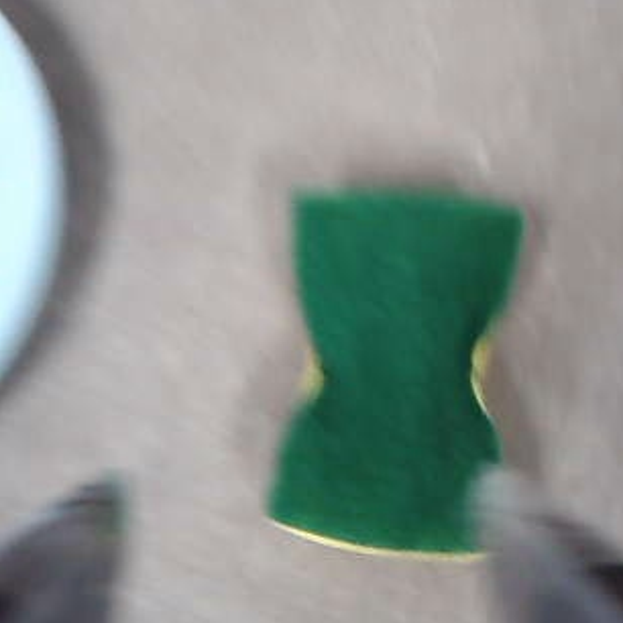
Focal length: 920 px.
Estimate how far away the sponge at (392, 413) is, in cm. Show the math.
Real span ≈ 9.9 cm
Endpoints: (380, 551), (412, 192)
Span in pixels = √((412 − 380)² + (551 − 192)²) = 360 px
Distance from the camera = focal length × real span / span in pixels = 920 × 9.9 / 360 = 25.3 cm
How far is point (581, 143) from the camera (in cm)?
29.2
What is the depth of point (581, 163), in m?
0.29
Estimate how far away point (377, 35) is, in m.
0.31
